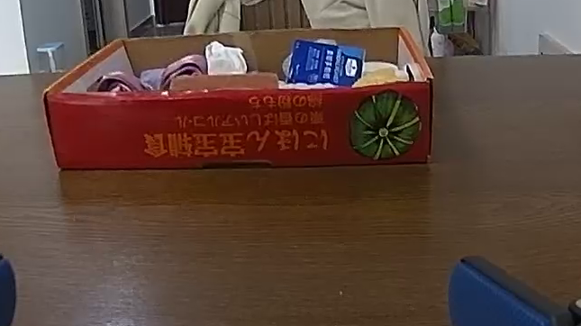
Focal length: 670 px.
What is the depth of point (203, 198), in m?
0.504
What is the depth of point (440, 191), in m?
0.484
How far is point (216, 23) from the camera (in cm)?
135.7
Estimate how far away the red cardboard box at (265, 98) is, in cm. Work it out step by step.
Real size ~ 31.8 cm
Edges: (44, 103), (431, 95)
Size in the image = sqrt((431 - 44)**2 + (103 - 95)**2) = 387 px
Depth = focal length * real size / size in the image = 670 * 31.8 / 387 = 55.1 cm
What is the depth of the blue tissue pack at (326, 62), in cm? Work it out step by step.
Real size ~ 7.6 cm
Edges: (288, 61), (363, 64)
Size in the image = sqrt((363 - 288)**2 + (64 - 61)**2) = 75 px
Depth = focal length * real size / size in the image = 670 * 7.6 / 75 = 67.9 cm
